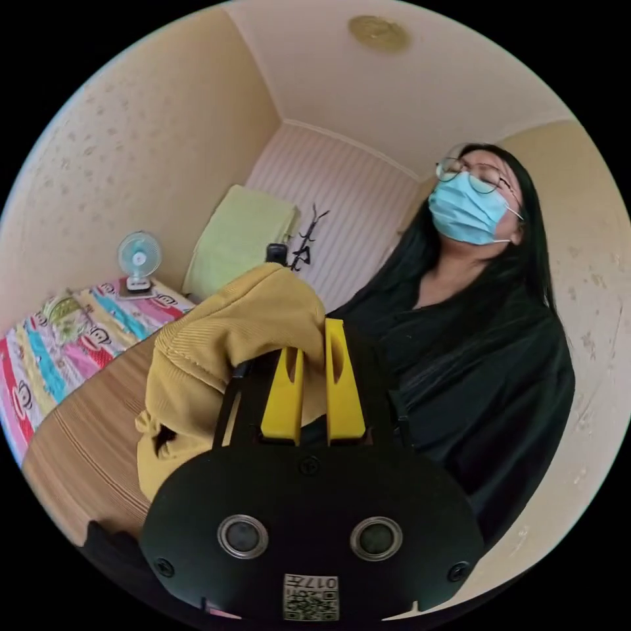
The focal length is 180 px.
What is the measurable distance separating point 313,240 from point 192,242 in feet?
6.437

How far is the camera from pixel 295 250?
3.046 metres

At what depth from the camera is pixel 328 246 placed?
10.036 feet

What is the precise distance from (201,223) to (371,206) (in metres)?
2.812

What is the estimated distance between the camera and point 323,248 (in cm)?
307.0

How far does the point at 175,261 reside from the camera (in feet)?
6.738

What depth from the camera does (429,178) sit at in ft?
7.596

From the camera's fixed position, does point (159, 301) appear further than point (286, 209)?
No

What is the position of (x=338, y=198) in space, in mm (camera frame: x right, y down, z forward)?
(341, -2136, 2789)

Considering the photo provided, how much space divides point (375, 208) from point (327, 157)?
129.6cm

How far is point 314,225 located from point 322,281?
0.996 metres

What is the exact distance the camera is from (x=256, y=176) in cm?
258.3

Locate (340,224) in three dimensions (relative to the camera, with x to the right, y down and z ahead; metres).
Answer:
(0.375, -1.690, 2.939)

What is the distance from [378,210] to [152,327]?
3591 mm

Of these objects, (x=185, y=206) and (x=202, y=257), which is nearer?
(x=185, y=206)

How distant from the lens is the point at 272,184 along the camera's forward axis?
265.3 centimetres

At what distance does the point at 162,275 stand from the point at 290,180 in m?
2.552

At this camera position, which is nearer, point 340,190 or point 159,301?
point 159,301

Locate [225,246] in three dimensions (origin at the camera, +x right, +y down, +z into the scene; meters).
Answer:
(-1.445, -1.171, 2.507)

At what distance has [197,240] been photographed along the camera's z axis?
91.04 inches

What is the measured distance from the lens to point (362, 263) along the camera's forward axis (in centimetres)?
318.1
